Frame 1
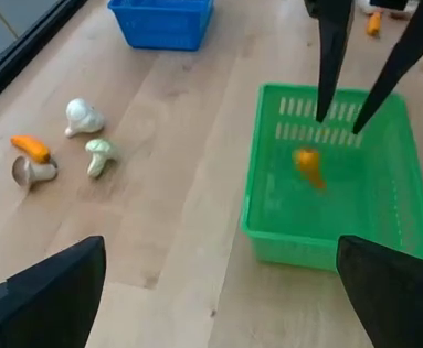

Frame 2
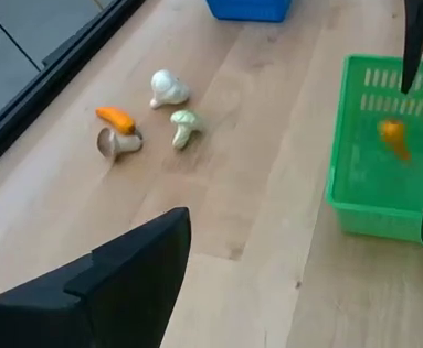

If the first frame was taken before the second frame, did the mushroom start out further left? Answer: yes
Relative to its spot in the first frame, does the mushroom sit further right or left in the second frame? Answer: right
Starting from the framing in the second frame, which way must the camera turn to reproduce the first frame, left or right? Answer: right
